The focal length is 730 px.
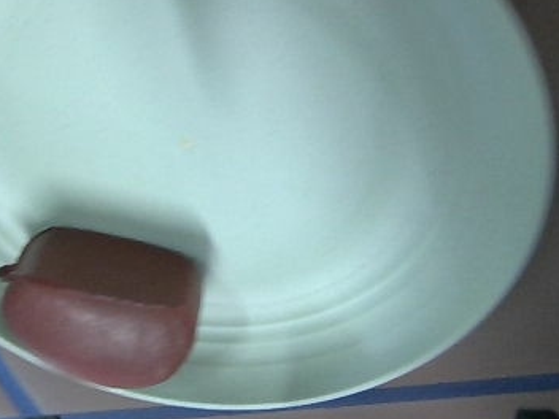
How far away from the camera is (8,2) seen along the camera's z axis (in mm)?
193

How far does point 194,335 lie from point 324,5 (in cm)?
12.0

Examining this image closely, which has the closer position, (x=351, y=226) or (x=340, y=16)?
(x=340, y=16)

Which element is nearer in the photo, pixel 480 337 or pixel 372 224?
pixel 372 224

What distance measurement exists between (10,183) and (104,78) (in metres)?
0.053

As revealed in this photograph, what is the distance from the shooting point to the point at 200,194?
0.761 feet

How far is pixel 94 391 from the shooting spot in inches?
12.75

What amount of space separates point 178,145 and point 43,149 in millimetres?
45

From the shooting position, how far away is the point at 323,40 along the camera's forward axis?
191 mm

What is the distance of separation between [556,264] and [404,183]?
61mm

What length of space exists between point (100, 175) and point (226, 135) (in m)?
0.045

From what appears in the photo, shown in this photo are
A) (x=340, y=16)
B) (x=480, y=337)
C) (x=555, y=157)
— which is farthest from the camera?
(x=480, y=337)

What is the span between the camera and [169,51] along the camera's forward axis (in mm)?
199

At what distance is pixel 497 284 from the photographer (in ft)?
0.729

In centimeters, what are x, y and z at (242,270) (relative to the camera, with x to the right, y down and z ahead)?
(-1.3, 2.1, 25.2)

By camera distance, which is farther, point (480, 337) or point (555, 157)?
point (480, 337)

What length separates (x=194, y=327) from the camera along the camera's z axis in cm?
24.6

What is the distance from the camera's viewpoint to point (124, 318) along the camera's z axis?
0.232 metres

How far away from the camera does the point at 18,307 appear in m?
0.234

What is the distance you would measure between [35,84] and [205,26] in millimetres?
57

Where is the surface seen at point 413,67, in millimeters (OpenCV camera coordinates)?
(35, -37, 192)

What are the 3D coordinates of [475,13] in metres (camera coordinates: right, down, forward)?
(0.048, -0.048, 0.180)

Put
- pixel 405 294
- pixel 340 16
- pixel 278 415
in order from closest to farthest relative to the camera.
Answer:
pixel 340 16
pixel 405 294
pixel 278 415
